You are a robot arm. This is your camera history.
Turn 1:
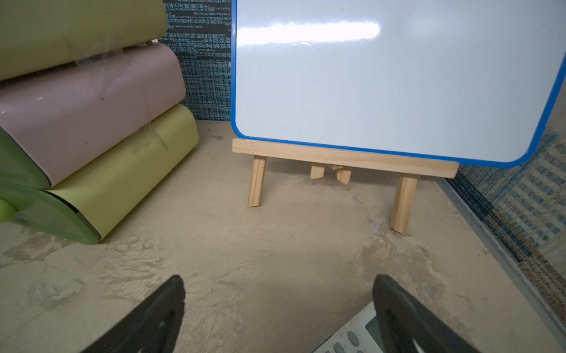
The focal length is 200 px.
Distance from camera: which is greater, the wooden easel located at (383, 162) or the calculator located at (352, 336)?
The wooden easel
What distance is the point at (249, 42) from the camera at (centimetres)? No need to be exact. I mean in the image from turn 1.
Roughly 20 centimeters
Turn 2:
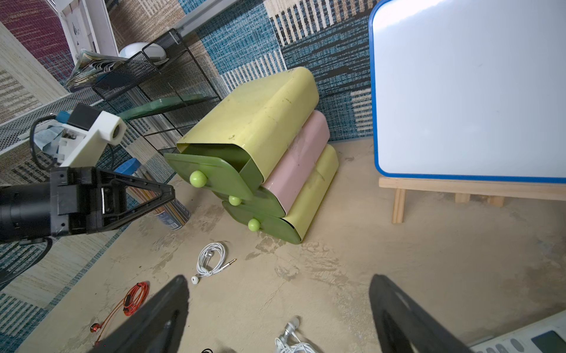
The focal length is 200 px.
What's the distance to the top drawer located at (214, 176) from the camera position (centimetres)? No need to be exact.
Roughly 29 centimeters
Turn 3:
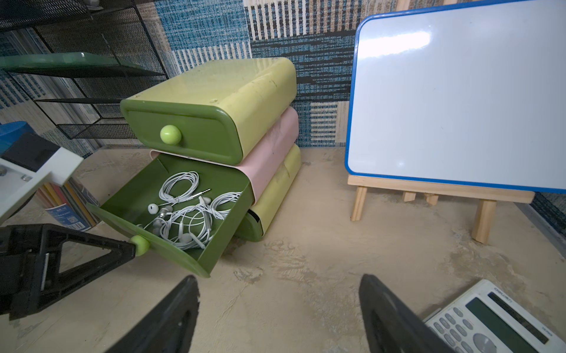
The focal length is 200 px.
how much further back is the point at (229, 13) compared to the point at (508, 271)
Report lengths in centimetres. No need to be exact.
Roughly 18 centimeters
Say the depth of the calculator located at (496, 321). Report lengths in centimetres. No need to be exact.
Roughly 23 centimeters
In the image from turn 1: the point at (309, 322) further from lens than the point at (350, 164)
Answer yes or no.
No
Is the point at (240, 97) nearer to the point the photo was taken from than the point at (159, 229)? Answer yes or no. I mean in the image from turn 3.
Yes
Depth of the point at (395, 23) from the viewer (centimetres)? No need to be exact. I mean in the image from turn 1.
Roughly 18 centimeters
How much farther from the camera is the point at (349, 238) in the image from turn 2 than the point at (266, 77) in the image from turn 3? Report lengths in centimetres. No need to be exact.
7 centimeters
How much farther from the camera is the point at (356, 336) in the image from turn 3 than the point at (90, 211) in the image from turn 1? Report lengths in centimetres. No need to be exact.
4 centimeters
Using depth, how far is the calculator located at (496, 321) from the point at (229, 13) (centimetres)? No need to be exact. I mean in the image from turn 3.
Roughly 66 centimeters
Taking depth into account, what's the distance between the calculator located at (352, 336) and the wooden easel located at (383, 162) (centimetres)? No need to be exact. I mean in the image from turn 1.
Roughly 15 centimeters
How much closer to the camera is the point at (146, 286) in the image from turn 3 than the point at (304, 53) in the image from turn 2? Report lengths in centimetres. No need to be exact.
16 centimeters
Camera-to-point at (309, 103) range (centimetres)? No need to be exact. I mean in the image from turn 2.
Roughly 34 centimeters
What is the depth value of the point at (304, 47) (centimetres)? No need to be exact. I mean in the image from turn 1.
Roughly 20 centimeters
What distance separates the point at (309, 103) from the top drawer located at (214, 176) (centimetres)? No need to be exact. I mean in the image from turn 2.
Roughly 19 centimeters
